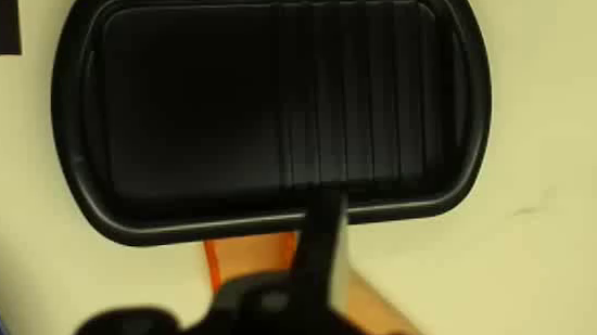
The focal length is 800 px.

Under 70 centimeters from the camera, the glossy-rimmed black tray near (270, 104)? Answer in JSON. {"result": true}
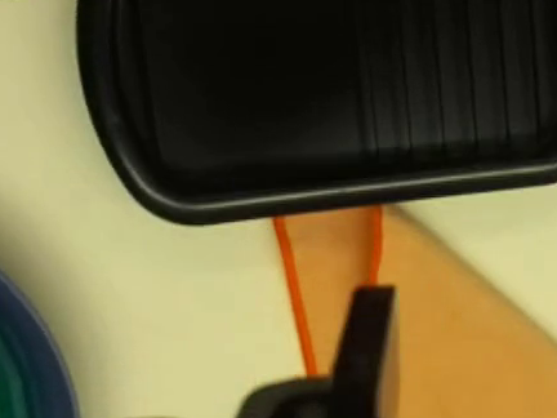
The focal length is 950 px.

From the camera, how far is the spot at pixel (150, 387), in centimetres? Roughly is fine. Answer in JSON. {"result_cm": 51}
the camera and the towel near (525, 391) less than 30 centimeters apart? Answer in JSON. {"result": false}
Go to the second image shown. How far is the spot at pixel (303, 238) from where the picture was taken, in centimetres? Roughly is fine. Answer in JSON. {"result_cm": 49}
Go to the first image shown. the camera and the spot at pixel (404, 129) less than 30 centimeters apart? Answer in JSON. {"result": false}
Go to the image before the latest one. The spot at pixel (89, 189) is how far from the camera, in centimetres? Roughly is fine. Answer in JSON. {"result_cm": 48}
